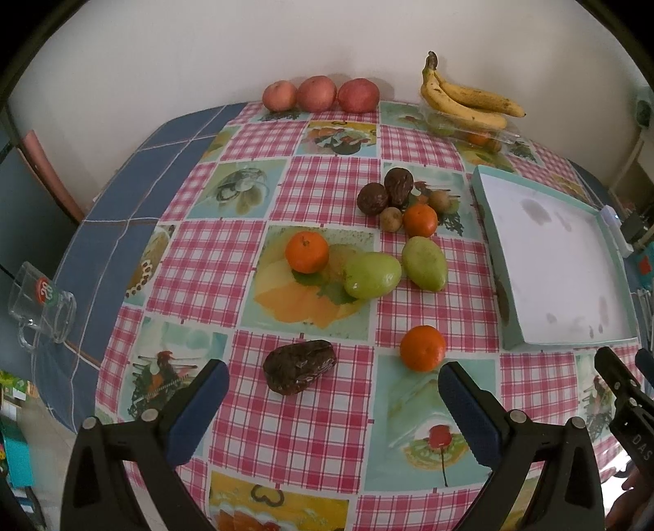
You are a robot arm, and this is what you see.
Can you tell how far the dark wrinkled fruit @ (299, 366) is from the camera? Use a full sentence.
The camera is separated from the dark wrinkled fruit @ (299, 366) by 16.3 cm.
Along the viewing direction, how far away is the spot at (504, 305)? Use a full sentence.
From the lens, the spot at (504, 305) is about 18.9 cm away.
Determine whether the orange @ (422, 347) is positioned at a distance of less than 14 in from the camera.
yes
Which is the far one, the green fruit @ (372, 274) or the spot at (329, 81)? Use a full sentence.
Of the pair the green fruit @ (372, 274) and the spot at (329, 81), the one farther out is the spot at (329, 81).
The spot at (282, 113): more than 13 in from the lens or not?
yes
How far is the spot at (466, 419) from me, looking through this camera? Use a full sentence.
The range from the camera to the spot at (466, 419) is 6.9 cm.
